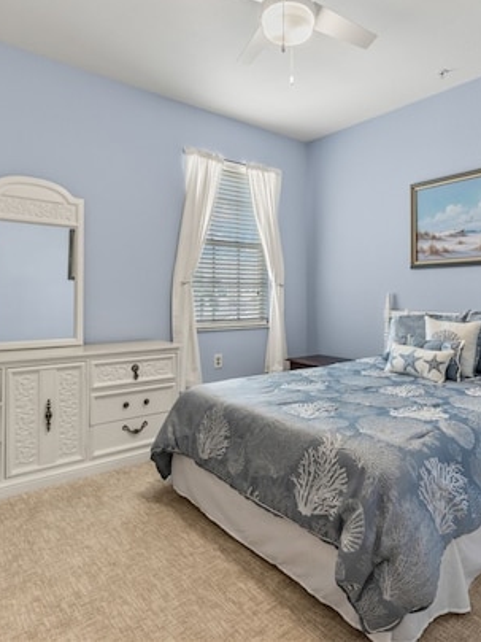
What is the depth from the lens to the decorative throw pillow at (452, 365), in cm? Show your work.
Edge pixels: (446, 338), (446, 380)
True size across the line of sight ≈ 26.7 cm
Apparent size = 380 - 338 = 42 px
Focal length ≈ 440 px
Distance from the camera = focal length * true size / apparent size = 440 * 26.7 / 42 = 279.7 cm
